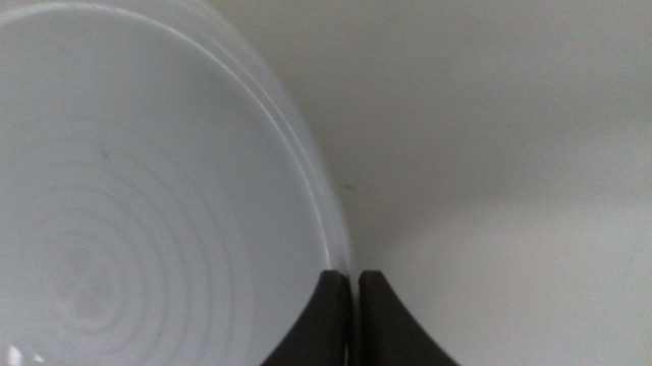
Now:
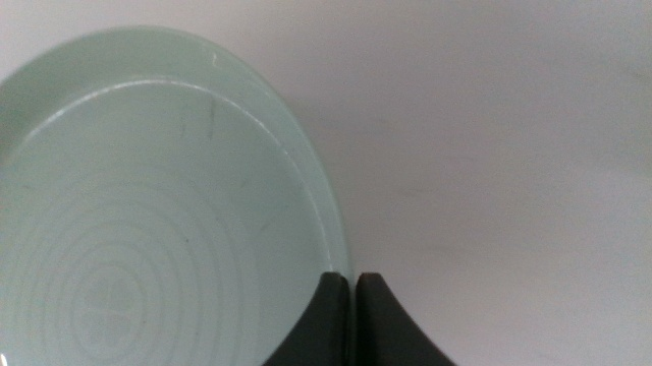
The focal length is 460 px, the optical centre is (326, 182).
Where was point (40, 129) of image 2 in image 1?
out of view
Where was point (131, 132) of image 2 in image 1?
out of view
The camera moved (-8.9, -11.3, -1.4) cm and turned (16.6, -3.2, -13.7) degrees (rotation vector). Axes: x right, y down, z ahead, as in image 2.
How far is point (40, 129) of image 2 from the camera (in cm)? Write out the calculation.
In image 1: out of view, so can't triangulate
Depth ≈ 17.0 cm
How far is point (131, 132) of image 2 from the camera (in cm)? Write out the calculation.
In image 1: out of view, so can't triangulate
Depth ≈ 16.1 cm
